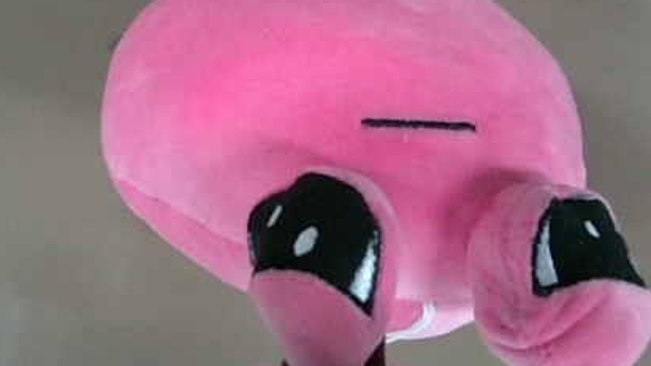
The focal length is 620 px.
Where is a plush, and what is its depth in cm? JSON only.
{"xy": [339, 129], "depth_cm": 17.1}
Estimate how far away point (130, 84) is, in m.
0.188
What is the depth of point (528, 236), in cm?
15.0
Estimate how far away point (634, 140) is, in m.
0.605
